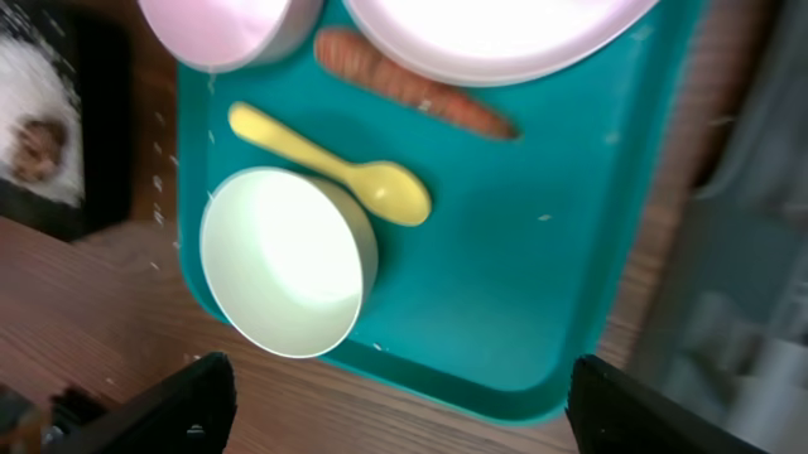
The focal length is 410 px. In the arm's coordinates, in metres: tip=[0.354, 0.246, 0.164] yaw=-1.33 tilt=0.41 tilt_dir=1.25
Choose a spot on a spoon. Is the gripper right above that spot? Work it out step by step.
Spoon: pixel (388, 189)
Going straight down, the gripper lands at: (494, 230)
Offset right in the image ≈ -0.063 m
Offset up in the image ≈ 0.022 m
Image right, in the arm's axes = (cos(yaw), sin(yaw)) = (cos(-1.33), sin(-1.33)) = (0.238, -0.971)
Image up, in the arm's axes = (-sin(yaw), cos(yaw)) = (0.971, 0.238)
Move = offset right × image right + offset up × image up = -0.063 × (0.238, -0.971) + 0.022 × (0.971, 0.238) = (0.006, 0.066) m
Target = tip + move = (0.354, 0.246) + (0.006, 0.066) = (0.360, 0.312) m
Length of the move = √(0.006² + 0.066²) = 0.066 m
Lined up (within 0.02 m)? 0.066 ≥ 0.02, so no
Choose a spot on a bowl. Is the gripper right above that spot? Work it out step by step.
Bowl: pixel (222, 35)
Going straight down, the gripper lands at: (494, 230)
Offset right in the image ≈ -0.182 m
Offset up in the image ≈ 0.118 m
Image right, in the arm's axes = (cos(yaw), sin(yaw)) = (cos(-1.33), sin(-1.33)) = (0.238, -0.971)
Image up, in the arm's axes = (-sin(yaw), cos(yaw)) = (0.971, 0.238)
Move = offset right × image right + offset up × image up = -0.182 × (0.238, -0.971) + 0.118 × (0.971, 0.238) = (0.071, 0.205) m
Target = tip + move = (0.354, 0.246) + (0.071, 0.205) = (0.425, 0.451) m
Length of the move = √(0.071² + 0.205²) = 0.217 m
Lined up (within 0.02 m)? 0.217 ≥ 0.02, so no
